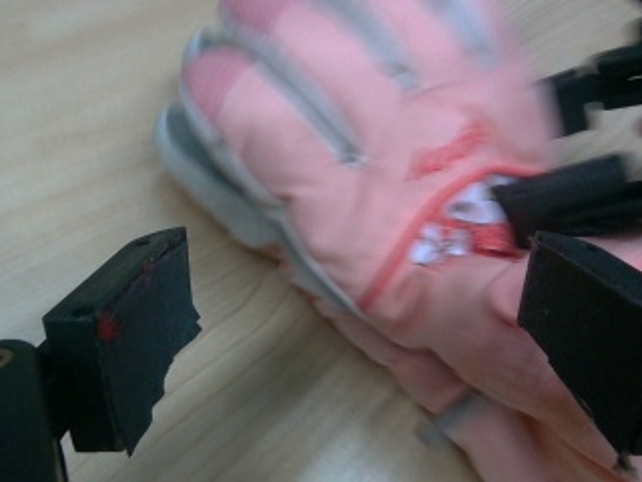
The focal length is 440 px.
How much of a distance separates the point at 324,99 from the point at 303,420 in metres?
0.100

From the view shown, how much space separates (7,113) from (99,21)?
0.062 m

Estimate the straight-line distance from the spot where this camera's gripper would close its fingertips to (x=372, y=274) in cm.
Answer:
0.5

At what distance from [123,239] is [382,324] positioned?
95mm

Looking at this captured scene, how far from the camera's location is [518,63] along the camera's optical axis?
5.54 inches

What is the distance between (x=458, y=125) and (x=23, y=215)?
0.478 ft

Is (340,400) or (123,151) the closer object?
(340,400)

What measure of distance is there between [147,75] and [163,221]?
0.237 feet

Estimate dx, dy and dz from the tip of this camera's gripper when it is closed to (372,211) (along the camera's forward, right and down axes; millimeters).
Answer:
(1, 5, -15)

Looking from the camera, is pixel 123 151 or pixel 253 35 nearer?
pixel 253 35

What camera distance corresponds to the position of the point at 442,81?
126 mm

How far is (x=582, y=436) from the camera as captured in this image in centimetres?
9.6

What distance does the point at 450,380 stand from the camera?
14.0 centimetres

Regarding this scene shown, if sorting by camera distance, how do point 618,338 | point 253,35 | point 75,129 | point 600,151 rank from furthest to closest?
point 600,151 > point 75,129 > point 253,35 > point 618,338

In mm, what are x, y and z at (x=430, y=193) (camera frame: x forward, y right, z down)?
(119, 30, -13)

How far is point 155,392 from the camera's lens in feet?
0.260

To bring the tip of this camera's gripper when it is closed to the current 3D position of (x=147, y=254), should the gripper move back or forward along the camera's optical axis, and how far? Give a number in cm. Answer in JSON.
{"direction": "back", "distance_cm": 3.0}

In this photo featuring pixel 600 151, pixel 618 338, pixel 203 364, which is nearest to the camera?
pixel 618 338

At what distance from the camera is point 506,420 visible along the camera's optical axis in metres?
0.136

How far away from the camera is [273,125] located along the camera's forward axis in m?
0.116

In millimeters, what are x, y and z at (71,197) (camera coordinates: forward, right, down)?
(155, -90, -16)

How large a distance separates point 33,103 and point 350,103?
13.2 cm

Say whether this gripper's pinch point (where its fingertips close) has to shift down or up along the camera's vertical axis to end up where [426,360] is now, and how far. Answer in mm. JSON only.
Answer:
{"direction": "down", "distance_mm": 31}

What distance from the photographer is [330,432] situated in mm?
143

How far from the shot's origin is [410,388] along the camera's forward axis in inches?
5.89

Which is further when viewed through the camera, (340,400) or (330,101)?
(340,400)

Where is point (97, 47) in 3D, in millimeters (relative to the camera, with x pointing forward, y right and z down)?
(187, -97, -84)
